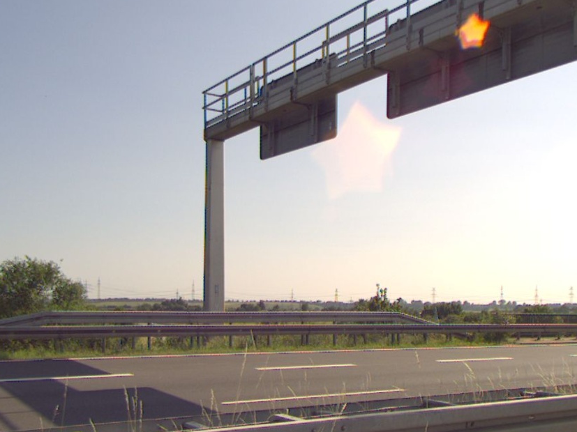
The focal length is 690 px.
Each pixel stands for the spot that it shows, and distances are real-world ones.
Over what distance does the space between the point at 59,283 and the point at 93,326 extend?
16.7 feet

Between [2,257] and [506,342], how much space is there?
17276 millimetres

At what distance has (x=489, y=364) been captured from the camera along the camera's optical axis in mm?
17329

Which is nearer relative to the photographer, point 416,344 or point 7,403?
point 7,403

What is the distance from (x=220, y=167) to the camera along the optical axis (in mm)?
21983

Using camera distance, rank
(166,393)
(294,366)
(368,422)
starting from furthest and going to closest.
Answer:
(294,366) > (166,393) > (368,422)

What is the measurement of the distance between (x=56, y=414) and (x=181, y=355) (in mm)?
7829

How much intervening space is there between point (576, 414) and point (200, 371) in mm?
9594

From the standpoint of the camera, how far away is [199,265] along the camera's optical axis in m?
21.2

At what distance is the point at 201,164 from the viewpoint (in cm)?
2195

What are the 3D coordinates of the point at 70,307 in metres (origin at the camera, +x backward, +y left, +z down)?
(-17.71, 5.76, 2.32)

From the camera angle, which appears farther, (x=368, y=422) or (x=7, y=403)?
(x=7, y=403)

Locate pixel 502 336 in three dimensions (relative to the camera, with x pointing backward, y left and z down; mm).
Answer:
(-27065, -8353, 4551)

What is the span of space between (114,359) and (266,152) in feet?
25.9

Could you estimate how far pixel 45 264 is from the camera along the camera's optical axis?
21.5 metres

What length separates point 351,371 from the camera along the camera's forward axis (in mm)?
14793

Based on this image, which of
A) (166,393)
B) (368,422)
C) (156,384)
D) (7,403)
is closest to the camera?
(368,422)

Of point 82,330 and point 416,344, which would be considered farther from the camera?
point 416,344

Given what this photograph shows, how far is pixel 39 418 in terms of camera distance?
8.76 meters

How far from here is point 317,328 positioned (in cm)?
2204

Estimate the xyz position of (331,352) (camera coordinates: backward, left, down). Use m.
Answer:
(-18.74, -1.17, 3.63)

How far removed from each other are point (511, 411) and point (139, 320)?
14605 mm

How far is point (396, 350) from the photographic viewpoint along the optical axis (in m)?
20.3
